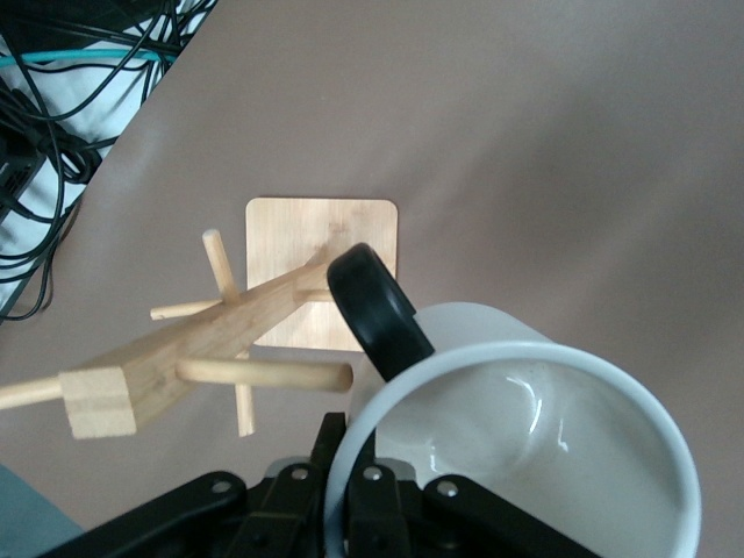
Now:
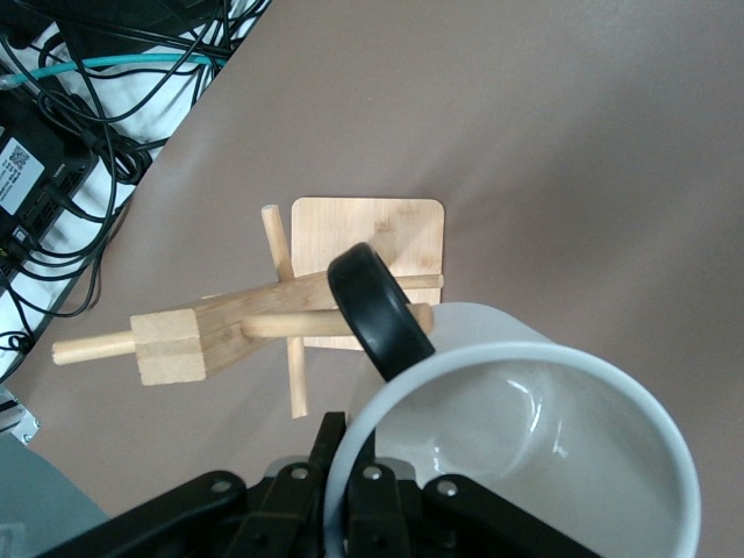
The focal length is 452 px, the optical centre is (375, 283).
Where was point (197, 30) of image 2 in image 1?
[143, 26]
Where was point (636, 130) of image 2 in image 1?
[582, 133]
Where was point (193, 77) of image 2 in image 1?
[142, 73]
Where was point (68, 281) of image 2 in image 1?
[17, 283]
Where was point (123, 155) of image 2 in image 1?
[72, 153]
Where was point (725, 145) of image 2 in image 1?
[665, 148]
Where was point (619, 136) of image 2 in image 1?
[565, 138]
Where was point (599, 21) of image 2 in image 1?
[546, 24]
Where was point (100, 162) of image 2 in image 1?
[47, 160]
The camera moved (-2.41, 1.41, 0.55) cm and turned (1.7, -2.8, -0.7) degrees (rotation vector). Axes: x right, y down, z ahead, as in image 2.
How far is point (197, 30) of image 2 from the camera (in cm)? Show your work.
In image 1: (143, 26)
Lens distortion: small
Corrected for the turn = (143, 26) rotated by (-1.7, 2.8, 0.7) degrees = (177, 47)
Shift in x = 177 - 197 = -20 px
Pixels from centre = 177 - 375 = -198 px
Depth = (focal length * move right - pixels from centre * move ahead) / shift = (452 * (-2.41) - (-198) * 0.55) / (-20) = (-1089.32 - (-108.9)) / (-20) = -980.42 / (-20) = 49.0 cm
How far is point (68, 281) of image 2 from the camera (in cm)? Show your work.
In image 1: (17, 283)
Lens distortion: small
Corrected for the turn = (17, 283) rotated by (-1.7, 2.8, 0.7) degrees = (51, 292)
Shift in x = 51 - 68 = -17 px
Pixels from centre = 51 - 375 = -324 px
Depth = (focal length * move right - pixels from centre * move ahead) / shift = (452 * (-2.41) - (-324) * 0.55) / (-17) = (-1089.32 - (-178.2)) / (-17) = -911.12 / (-17) = 53.6 cm
